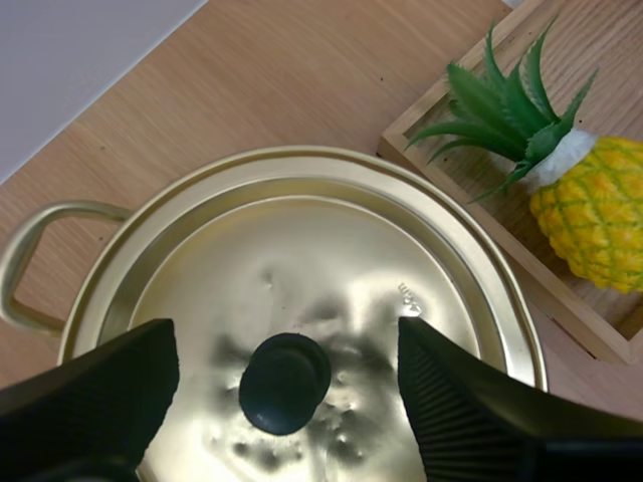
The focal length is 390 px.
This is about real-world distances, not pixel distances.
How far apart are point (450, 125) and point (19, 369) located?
0.263 metres

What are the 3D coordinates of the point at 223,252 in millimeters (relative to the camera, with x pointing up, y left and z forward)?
(-7, 39, 148)

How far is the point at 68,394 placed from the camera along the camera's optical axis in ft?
0.229

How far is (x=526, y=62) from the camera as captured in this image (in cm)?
16.9

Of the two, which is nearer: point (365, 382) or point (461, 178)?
point (365, 382)

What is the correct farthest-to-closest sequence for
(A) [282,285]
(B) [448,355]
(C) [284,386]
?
(A) [282,285]
(C) [284,386]
(B) [448,355]

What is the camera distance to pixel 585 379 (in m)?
0.201

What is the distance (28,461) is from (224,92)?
0.216 m

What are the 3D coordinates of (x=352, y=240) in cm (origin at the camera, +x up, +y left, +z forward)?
(-0.2, -1.0, 14.7)

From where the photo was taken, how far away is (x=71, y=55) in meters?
0.248

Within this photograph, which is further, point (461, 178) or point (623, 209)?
point (461, 178)

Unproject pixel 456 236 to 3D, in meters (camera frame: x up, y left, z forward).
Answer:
(-0.001, -0.048, 0.144)

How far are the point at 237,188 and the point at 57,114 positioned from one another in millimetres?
168

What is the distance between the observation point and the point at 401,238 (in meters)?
0.147

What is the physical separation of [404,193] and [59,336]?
14.1cm

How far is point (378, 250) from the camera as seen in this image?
0.480 feet

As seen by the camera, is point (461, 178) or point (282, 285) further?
point (461, 178)

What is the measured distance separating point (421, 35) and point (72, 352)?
243 mm

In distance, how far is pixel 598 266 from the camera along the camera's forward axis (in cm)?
16.3

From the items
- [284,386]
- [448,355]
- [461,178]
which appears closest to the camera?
[448,355]

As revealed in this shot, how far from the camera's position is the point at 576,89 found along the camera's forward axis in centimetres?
21.7

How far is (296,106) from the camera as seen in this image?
234 millimetres

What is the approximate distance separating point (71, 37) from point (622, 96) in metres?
0.334
